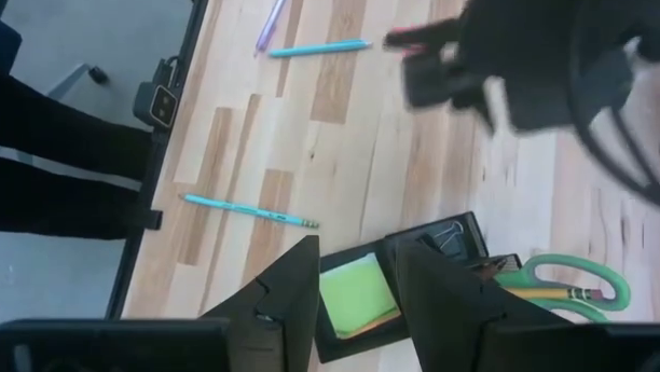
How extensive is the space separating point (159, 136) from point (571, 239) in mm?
535

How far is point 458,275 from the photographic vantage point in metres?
0.078

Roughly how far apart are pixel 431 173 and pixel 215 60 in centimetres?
33.6

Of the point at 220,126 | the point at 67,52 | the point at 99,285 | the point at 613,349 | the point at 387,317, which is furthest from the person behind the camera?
the point at 67,52

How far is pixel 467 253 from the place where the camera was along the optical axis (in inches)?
15.77

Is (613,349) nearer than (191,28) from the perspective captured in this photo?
Yes

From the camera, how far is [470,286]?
0.237ft

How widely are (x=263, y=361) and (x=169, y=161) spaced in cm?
47.2

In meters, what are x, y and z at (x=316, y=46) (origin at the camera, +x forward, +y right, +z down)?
(0.482, -0.018, -0.191)

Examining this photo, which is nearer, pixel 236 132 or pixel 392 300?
pixel 392 300

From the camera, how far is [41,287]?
128.1 centimetres

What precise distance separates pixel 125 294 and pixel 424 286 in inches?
18.13

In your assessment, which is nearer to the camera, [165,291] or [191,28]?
[165,291]

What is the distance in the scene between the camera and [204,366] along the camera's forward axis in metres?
0.036

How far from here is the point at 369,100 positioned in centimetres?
46.5

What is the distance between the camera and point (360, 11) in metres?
0.495

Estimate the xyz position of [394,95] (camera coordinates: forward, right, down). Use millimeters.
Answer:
(465, 85, -120)

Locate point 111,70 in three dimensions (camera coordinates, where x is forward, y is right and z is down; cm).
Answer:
(146.3, -92.3, -48.8)

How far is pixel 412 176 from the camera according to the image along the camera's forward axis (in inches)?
17.32

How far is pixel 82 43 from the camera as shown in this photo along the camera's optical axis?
1.499 metres

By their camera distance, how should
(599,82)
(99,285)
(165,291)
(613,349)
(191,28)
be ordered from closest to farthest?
(613,349)
(599,82)
(165,291)
(191,28)
(99,285)

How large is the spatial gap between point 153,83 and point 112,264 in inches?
43.25

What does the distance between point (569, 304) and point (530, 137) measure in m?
0.236
